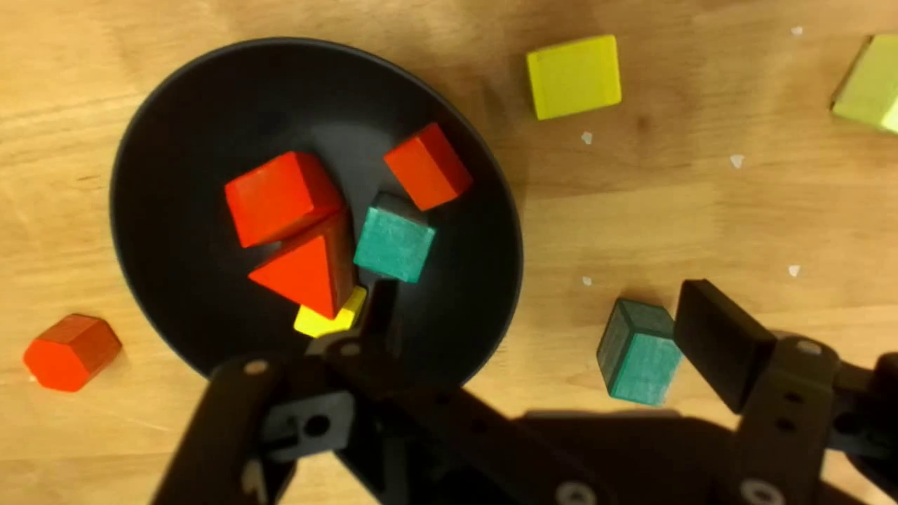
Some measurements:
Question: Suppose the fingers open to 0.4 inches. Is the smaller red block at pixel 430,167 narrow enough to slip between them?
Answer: no

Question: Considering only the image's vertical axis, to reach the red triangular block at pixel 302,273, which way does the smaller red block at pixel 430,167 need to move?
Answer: down

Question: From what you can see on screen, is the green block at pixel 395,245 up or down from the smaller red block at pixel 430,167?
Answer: down

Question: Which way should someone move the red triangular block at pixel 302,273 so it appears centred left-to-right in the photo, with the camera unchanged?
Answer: right

